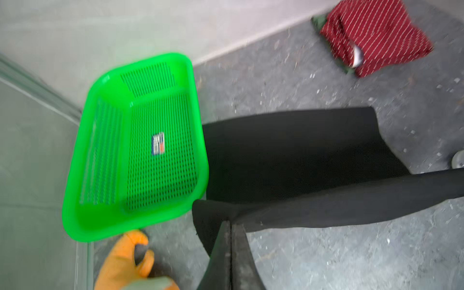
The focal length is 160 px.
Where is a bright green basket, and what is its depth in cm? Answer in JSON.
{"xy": [137, 178], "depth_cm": 39.3}
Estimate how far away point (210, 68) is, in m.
0.52
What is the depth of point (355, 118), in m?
0.39
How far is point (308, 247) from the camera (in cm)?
29.8
